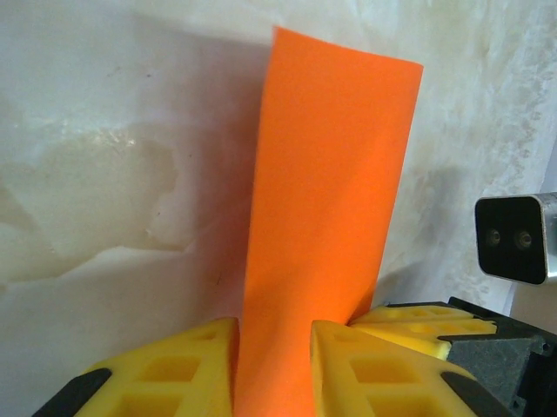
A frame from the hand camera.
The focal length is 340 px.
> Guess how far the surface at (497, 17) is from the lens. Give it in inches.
7.6 inches
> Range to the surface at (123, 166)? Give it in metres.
0.067 metres
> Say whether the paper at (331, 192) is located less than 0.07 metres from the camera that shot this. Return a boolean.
False
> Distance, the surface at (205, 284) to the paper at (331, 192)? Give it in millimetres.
51 millimetres
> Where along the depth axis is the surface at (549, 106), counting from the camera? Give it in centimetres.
37.3 centimetres
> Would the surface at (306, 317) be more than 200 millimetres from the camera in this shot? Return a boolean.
False
